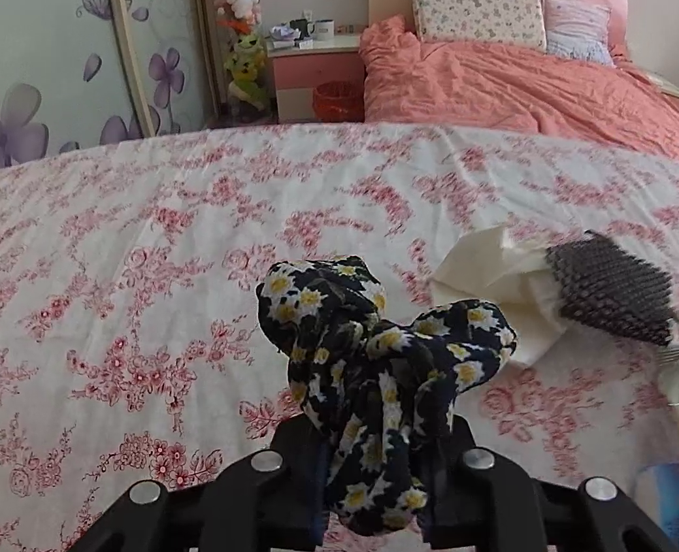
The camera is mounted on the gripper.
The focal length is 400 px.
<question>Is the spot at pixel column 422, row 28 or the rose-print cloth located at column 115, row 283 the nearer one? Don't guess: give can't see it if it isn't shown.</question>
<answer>the rose-print cloth located at column 115, row 283</answer>
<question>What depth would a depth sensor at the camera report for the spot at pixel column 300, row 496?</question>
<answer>roughly 7.1cm</answer>
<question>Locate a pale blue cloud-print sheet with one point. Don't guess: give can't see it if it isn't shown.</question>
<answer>can't see it</answer>
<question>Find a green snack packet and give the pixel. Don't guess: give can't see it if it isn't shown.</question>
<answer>can't see it</answer>
